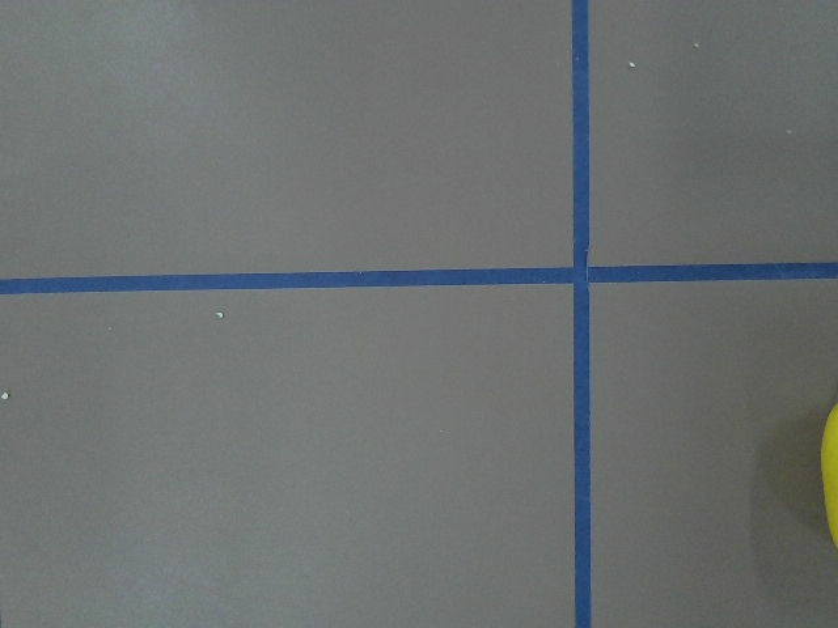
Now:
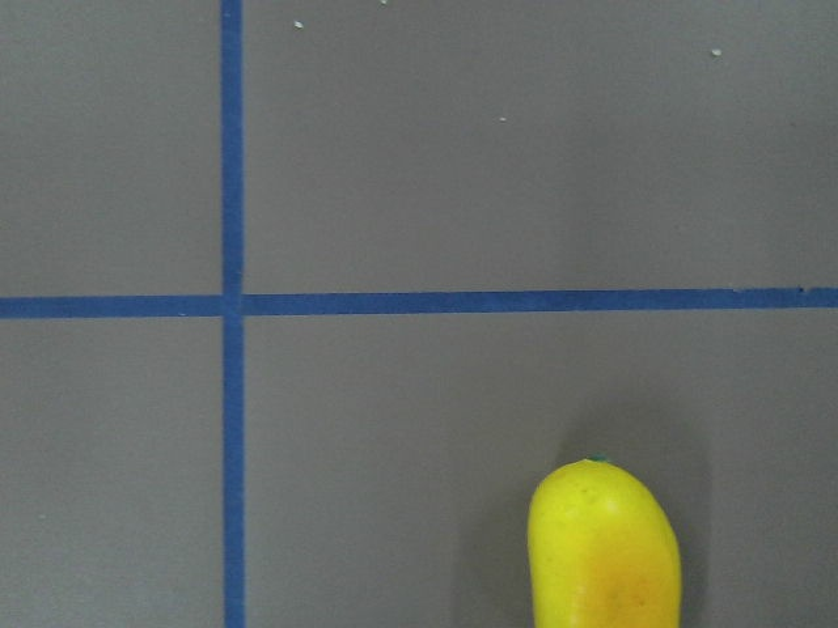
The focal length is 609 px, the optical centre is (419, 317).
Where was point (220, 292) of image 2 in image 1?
[572, 265]
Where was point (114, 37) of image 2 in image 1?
[496, 82]
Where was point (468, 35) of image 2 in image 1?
[762, 69]
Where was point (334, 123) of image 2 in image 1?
[660, 138]
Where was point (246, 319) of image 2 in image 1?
[592, 285]
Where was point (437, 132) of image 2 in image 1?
[739, 142]
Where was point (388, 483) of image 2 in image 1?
[700, 409]
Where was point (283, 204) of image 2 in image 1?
[620, 200]
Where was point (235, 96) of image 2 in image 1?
[585, 121]
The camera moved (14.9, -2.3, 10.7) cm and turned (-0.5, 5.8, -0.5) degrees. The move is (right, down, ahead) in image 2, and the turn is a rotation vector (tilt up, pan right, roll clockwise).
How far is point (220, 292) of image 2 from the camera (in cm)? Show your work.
Match in image 1: (572, 265)
Lens distortion: small
Corrected for the turn = (572, 265) rotated by (0.5, -5.8, 0.5) degrees = (508, 262)
Parallax in x = 508 − 220 = 288 px
Pixels from centre = 508 − 419 = 89 px
Depth = (focal length × move right − pixels from centre × move ahead) / parallax = (609 × 14.9 − 89 × 10.7) / 288 = (9074.1 − 952.3) / 288 = 8121.8 / 288 = 28.2 cm
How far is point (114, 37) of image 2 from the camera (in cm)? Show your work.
Match in image 1: (496, 82)
Lens distortion: small
Corrected for the turn = (496, 82) rotated by (0.5, -5.8, 0.5) degrees = (436, 78)
Parallax in x = 436 − 114 = 322 px
Pixels from centre = 436 − 419 = 17 px
Depth = (focal length × move right − pixels from centre × move ahead) / parallax = (609 × 14.9 − 17 × 10.7) / 322 = (9074.1 − 181.9) / 322 = 8892.2 / 322 = 27.6 cm
